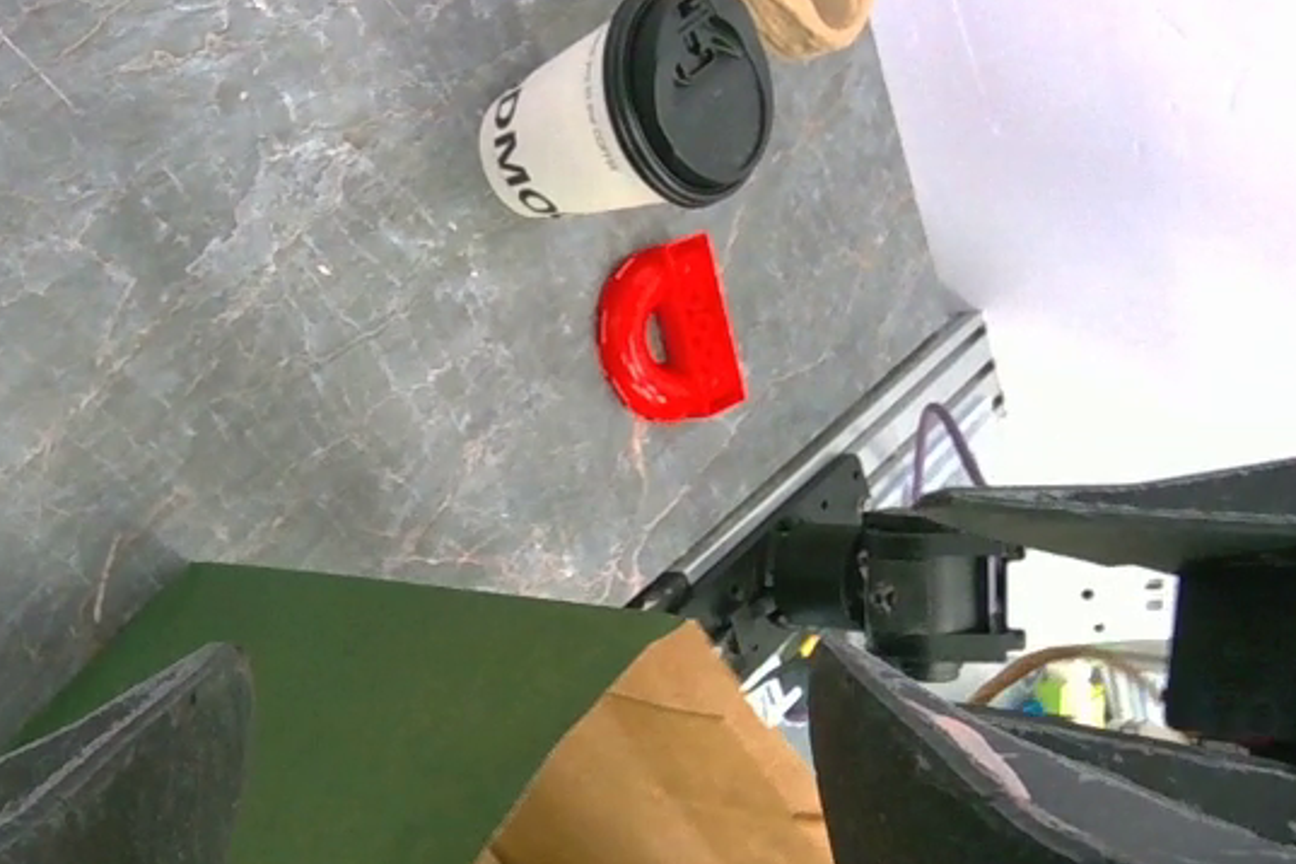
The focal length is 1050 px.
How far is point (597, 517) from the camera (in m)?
0.55
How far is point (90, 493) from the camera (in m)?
0.39
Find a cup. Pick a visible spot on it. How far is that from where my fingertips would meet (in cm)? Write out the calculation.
Where the fingertips would meet: pixel (524, 658), depth ~ 14.9 cm
Cup: pixel (631, 126), depth ~ 40.7 cm
Ahead = object depth - fingertip depth = 40.7 - 14.9 = 25.8 cm
Right of the fingertips ~ 3.8 cm
Down from the fingertips ~ -17.5 cm
Total distance = sqrt(ahead**2 + right**2 + down**2) = sqrt(25.8**2 + 3.8**2 + (-17.5)**2) = 31.4 cm
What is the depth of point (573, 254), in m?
0.54
